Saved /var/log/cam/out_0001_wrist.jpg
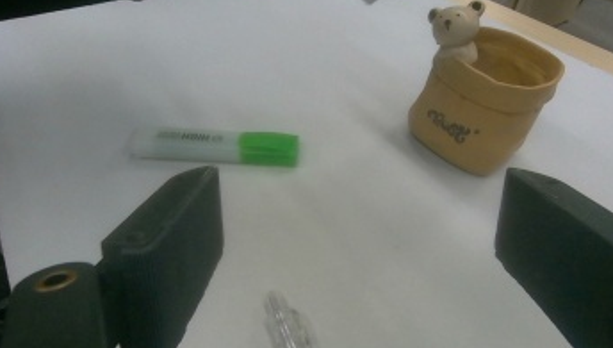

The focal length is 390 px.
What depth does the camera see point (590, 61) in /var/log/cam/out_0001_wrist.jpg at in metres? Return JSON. {"estimate_m": 0.421}
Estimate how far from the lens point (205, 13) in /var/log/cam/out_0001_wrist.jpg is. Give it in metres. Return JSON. {"estimate_m": 0.432}
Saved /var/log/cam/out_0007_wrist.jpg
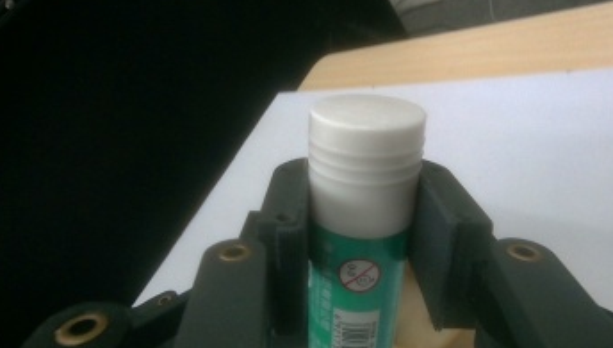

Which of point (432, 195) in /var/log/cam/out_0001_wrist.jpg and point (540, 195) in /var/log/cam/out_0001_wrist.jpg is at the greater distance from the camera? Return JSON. {"estimate": "point (432, 195) in /var/log/cam/out_0001_wrist.jpg"}
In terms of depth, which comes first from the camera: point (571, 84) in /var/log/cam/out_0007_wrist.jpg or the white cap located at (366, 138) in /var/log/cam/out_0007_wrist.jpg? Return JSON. {"estimate": "white cap located at (366, 138) in /var/log/cam/out_0007_wrist.jpg"}
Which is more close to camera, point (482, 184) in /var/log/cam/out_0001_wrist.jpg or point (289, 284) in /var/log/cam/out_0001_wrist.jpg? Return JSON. {"estimate": "point (289, 284) in /var/log/cam/out_0001_wrist.jpg"}
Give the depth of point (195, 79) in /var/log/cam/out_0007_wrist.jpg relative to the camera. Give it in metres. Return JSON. {"estimate_m": 1.109}
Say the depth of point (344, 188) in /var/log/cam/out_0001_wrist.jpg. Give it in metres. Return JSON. {"estimate_m": 0.263}
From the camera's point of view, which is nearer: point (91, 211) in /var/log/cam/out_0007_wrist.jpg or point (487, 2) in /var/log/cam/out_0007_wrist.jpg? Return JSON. {"estimate": "point (91, 211) in /var/log/cam/out_0007_wrist.jpg"}
